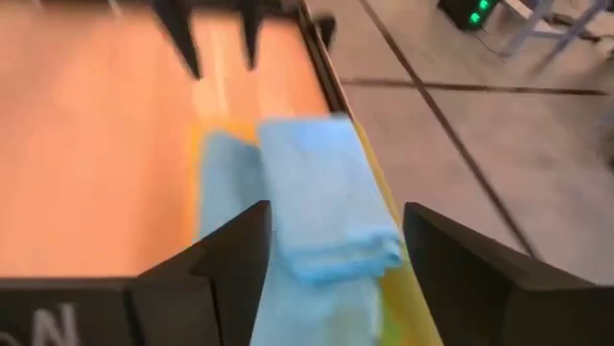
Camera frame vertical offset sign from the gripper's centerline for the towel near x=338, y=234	Down
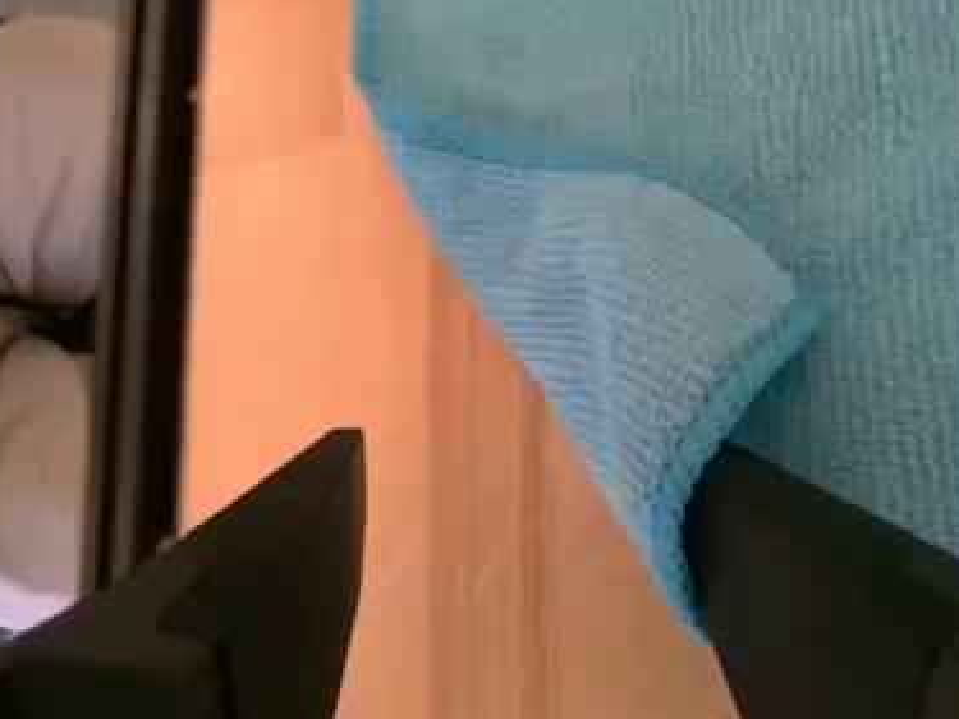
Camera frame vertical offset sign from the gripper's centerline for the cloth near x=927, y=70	Up
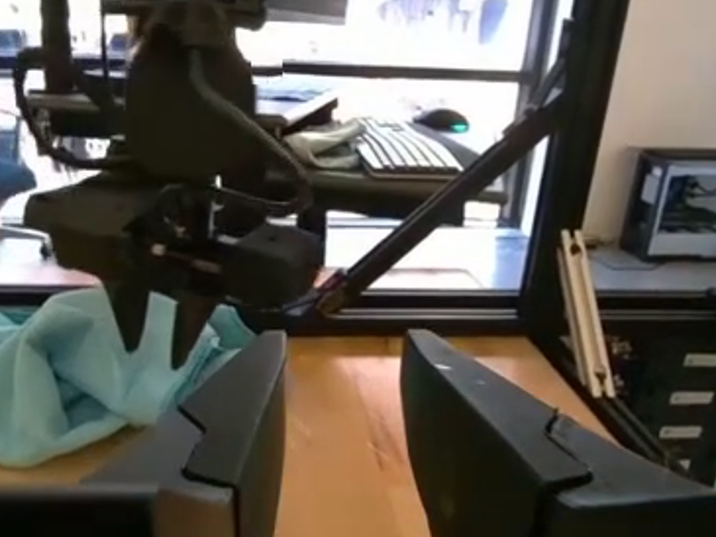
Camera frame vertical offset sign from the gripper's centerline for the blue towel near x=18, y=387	Down
